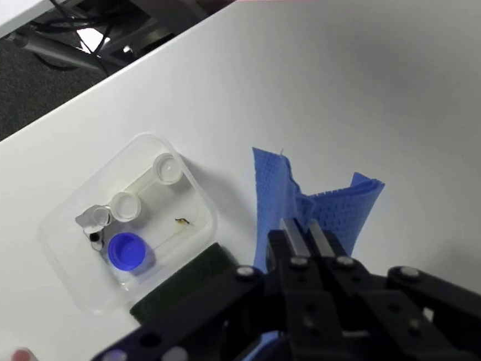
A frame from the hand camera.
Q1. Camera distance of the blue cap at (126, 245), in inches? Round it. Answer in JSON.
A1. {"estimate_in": 16}

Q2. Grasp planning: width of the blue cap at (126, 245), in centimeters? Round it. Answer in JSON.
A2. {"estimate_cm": 4}

